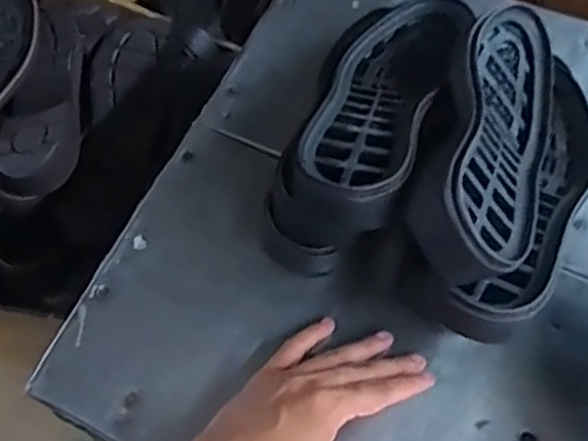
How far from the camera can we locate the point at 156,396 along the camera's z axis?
0.442m

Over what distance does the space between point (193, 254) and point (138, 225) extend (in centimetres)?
5.1

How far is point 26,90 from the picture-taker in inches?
26.64

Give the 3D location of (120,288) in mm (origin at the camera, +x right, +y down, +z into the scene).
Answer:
(-128, 49, 477)

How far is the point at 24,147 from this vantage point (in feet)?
2.078

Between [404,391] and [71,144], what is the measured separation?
1.328ft

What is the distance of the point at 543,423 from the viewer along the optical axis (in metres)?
0.467

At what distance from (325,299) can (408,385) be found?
87mm

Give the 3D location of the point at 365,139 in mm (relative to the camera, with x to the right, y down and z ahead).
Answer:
(43, -52, 443)

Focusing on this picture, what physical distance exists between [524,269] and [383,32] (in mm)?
220

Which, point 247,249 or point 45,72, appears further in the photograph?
point 45,72

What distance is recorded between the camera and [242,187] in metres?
0.508

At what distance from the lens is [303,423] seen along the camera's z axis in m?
0.392

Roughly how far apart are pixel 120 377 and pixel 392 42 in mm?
330

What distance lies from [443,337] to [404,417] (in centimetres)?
6.5

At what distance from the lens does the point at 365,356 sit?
45.1 centimetres

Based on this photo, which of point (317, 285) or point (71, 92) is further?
point (71, 92)

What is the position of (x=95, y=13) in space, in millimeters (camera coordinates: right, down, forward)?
(-241, -248, 782)

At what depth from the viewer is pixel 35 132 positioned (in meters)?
0.641

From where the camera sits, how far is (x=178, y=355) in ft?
1.496
